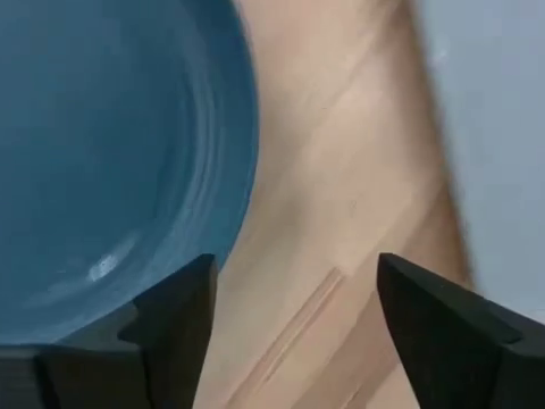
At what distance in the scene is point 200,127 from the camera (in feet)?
0.554

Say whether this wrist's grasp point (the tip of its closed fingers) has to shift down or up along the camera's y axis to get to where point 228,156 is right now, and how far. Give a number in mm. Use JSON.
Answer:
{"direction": "up", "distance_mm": 42}

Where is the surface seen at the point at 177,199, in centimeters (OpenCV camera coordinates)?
(-4.5, -0.2, 17.2)

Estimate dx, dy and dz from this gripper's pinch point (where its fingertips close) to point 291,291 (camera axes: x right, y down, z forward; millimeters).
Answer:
(1, 26, 86)

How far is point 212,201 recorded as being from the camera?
0.169 meters

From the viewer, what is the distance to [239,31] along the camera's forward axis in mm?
163

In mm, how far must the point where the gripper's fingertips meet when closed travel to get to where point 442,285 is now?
40

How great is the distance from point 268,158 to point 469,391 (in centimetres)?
13.8

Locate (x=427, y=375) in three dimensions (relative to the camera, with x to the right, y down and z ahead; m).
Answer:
(0.034, 0.038, 0.080)

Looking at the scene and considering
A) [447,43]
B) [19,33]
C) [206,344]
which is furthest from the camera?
[447,43]

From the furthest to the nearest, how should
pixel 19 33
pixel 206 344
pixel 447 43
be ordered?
1. pixel 447 43
2. pixel 19 33
3. pixel 206 344

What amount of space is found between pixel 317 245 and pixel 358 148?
0.055 meters

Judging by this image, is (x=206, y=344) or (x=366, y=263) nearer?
(x=206, y=344)

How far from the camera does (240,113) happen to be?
6.54 inches

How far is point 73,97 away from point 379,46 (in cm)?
15.1

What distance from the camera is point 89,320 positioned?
16.7 centimetres

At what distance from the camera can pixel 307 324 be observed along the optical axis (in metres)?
0.198

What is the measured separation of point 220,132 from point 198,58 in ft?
0.113

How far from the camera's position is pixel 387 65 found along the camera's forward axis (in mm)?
191

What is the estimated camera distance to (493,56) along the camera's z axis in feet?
0.647

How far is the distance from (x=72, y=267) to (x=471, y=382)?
0.545 feet

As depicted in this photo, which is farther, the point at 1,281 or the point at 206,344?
the point at 1,281

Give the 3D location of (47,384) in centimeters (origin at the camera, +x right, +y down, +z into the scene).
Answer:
(-2.2, 1.8, 3.5)

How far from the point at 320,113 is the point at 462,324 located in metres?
0.139

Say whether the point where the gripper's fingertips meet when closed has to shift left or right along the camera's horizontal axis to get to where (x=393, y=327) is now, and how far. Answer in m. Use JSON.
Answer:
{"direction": "right", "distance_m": 0.023}

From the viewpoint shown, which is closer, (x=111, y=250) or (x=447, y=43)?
(x=111, y=250)

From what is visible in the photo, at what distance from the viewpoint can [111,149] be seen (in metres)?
0.167
